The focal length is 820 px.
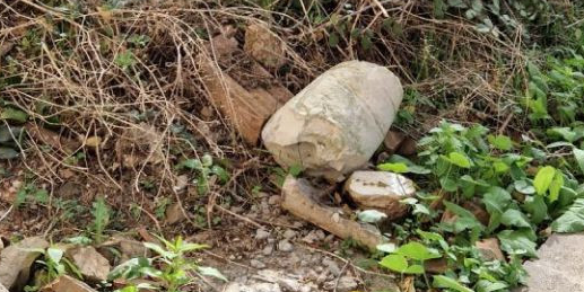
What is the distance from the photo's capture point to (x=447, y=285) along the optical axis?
235 cm

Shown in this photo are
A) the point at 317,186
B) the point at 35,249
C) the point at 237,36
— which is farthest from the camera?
the point at 237,36

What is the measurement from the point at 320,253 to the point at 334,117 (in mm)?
472

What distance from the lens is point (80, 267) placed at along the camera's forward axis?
2487 mm

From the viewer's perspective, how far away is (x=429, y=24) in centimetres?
382

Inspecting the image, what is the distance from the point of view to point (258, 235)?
9.24 ft

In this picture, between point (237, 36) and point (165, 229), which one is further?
point (237, 36)

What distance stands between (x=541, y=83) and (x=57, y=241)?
218 centimetres

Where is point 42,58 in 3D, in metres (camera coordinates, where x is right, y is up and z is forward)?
(-0.97, 0.34, 3.23)

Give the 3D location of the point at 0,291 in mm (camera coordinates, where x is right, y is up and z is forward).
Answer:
(-804, -402, 2299)

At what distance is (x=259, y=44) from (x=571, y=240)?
1.48 meters

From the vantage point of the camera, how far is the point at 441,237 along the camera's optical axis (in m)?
2.58

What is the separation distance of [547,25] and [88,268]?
9.28 ft

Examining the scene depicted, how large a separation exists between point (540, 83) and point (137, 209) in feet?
6.21

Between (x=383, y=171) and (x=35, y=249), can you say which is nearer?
(x=35, y=249)

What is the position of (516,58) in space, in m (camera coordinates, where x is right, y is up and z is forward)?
(1.05, 0.41, 3.78)

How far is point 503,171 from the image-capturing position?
297cm

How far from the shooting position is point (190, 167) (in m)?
2.99

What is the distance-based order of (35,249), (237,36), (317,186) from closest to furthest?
(35,249) → (317,186) → (237,36)

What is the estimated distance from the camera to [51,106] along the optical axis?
3.13 metres

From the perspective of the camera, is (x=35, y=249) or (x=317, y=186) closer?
(x=35, y=249)

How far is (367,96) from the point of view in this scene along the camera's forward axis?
3.04 meters

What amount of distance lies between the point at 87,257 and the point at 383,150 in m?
1.22
